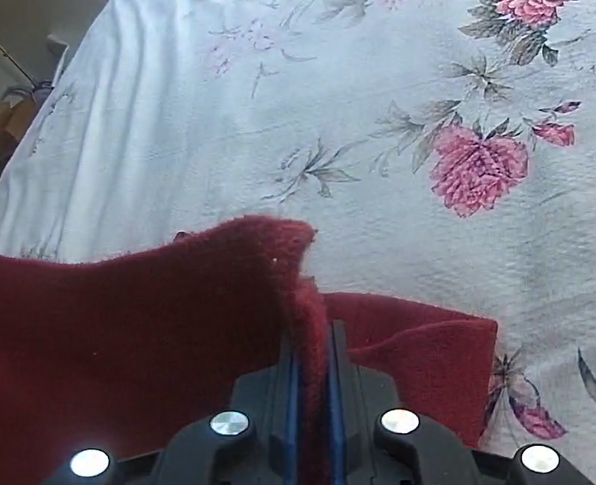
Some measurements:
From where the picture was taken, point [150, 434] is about 14 cm away.
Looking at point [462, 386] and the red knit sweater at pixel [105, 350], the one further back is point [462, 386].
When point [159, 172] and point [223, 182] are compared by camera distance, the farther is point [159, 172].
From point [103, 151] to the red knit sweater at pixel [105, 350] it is 62 cm.
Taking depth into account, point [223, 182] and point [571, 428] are 40 cm apart.
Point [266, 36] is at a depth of 61 cm.
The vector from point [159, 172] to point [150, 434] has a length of 47 cm.
